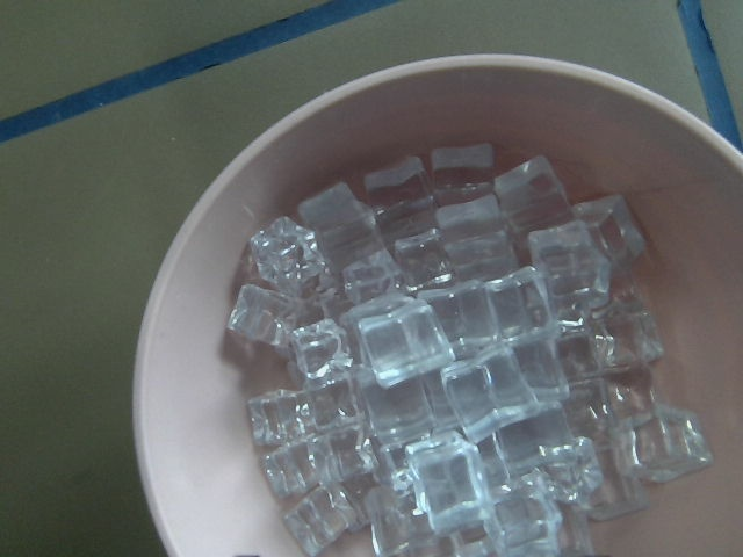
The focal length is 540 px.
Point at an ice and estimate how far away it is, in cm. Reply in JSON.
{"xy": [320, 516], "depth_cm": 20.6}
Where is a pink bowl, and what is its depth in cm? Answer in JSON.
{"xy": [615, 138], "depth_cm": 16.6}
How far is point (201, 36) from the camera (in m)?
0.248
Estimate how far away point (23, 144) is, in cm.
25.7
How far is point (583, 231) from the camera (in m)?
0.190
